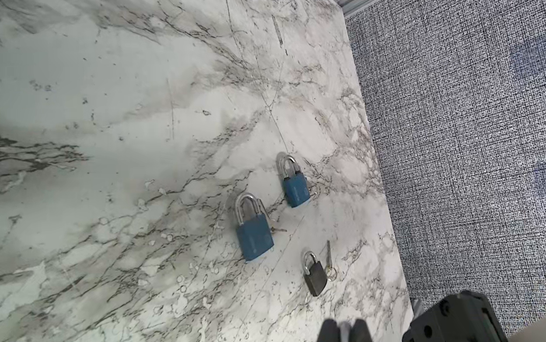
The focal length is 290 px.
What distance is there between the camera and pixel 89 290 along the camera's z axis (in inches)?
8.75

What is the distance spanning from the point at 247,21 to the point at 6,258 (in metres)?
0.324

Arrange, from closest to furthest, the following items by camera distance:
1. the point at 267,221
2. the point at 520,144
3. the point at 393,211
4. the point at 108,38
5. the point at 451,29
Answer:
1. the point at 108,38
2. the point at 267,221
3. the point at 520,144
4. the point at 451,29
5. the point at 393,211

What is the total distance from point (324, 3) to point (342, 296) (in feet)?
1.769

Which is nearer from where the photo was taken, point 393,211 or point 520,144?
point 520,144

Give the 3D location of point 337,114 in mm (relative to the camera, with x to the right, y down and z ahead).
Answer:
(126, -99, 542)

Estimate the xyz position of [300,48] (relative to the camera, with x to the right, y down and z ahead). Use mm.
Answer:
(50, -191, 494)

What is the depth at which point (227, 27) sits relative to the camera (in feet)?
1.222

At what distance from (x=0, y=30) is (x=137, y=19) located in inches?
3.63

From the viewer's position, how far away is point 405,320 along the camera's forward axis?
0.580 metres

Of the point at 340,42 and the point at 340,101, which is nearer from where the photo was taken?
the point at 340,101

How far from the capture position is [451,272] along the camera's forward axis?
0.623m

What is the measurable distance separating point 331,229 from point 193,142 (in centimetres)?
24.4

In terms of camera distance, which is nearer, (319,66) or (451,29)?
(319,66)

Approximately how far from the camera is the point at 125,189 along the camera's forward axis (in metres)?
0.251

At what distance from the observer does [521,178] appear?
51.7 centimetres

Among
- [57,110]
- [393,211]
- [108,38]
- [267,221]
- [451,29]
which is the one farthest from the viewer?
[393,211]

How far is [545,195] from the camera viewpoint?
491 mm

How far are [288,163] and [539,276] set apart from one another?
0.586 m

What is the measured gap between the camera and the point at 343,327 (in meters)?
0.086

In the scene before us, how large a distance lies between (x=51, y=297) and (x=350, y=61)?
622 millimetres

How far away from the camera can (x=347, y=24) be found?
0.742 m

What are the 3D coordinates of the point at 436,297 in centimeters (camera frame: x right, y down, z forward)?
(40.1, 29.2, 65.1)
